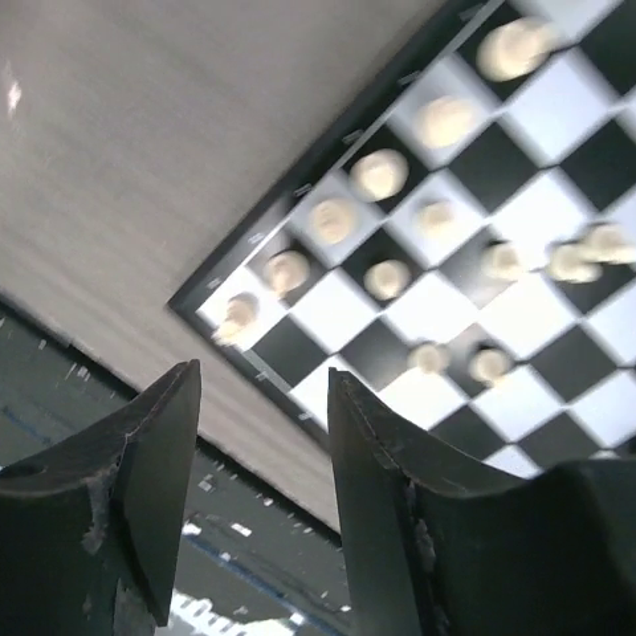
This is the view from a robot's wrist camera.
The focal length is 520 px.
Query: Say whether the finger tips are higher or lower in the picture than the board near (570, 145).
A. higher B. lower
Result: B. lower
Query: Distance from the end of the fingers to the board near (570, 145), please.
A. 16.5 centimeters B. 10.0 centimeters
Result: A. 16.5 centimeters
